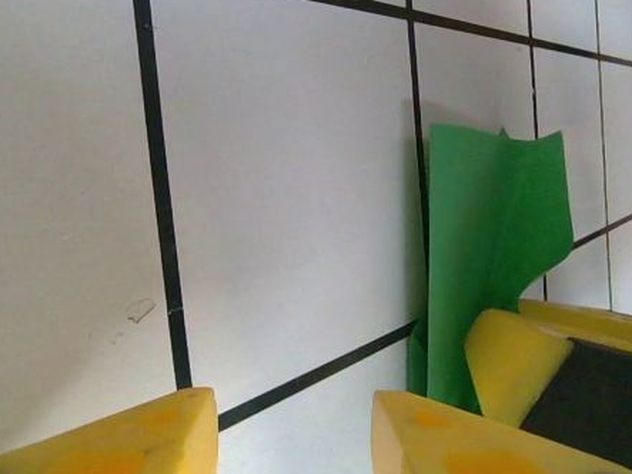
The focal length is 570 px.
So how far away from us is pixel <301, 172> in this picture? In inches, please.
approximately 5.7 inches

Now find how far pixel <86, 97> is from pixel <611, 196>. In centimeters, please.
approximately 33.1 centimeters

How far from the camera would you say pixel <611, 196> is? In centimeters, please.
approximately 34.8 centimeters

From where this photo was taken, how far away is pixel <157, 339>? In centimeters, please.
approximately 11.4 centimeters

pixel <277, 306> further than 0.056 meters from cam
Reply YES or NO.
YES

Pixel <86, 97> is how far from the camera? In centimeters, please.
approximately 10.1 centimeters

